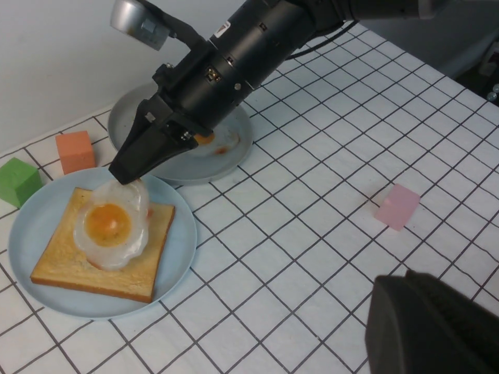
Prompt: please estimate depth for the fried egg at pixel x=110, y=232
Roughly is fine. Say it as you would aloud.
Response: forty-five centimetres

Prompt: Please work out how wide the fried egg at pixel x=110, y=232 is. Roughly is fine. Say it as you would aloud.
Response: seven centimetres

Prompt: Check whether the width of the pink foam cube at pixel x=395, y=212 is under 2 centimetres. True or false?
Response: false

